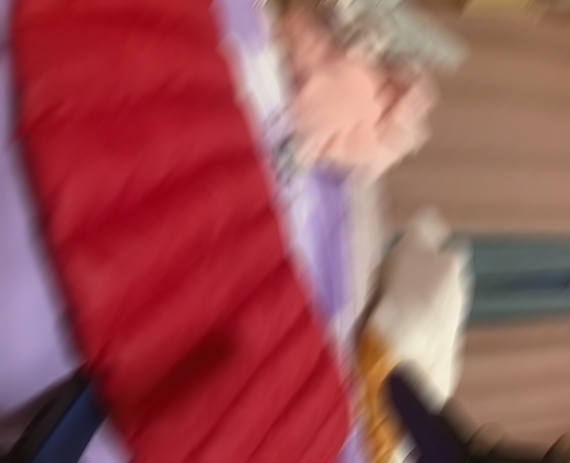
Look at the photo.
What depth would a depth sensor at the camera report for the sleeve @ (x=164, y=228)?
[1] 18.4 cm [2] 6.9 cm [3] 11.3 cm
3
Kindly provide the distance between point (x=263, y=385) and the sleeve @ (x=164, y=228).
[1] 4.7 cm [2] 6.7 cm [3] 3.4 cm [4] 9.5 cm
4
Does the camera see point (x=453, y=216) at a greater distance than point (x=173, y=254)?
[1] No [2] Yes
2
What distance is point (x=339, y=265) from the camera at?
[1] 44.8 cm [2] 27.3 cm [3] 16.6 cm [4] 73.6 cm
1
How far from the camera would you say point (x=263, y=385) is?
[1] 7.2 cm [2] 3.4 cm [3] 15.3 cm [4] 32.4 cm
3
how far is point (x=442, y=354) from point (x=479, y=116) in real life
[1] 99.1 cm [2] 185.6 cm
1
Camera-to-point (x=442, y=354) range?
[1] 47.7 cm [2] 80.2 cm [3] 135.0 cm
1
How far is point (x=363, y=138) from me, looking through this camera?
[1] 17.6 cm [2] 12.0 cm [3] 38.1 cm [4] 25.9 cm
3
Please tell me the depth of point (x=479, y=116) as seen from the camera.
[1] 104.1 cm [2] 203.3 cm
1
